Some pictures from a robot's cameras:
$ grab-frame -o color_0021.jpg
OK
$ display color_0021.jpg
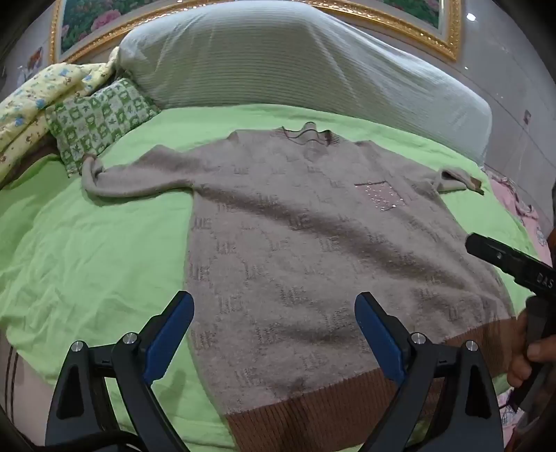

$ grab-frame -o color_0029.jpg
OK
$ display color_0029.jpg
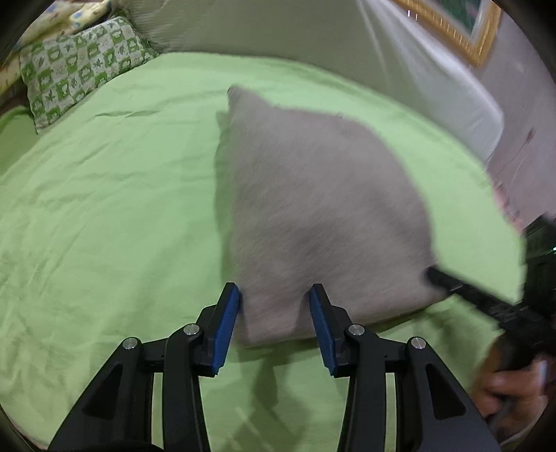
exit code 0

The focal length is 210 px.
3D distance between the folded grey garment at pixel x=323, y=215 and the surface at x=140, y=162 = 197 millimetres
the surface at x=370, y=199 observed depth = 163 millimetres
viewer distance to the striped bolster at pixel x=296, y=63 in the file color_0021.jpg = 413 millimetres
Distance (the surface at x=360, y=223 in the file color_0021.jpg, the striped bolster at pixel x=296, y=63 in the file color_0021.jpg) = 436 millimetres
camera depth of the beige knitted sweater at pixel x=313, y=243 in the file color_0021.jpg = 261 millimetres
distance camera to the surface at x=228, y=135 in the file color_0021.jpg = 459 millimetres
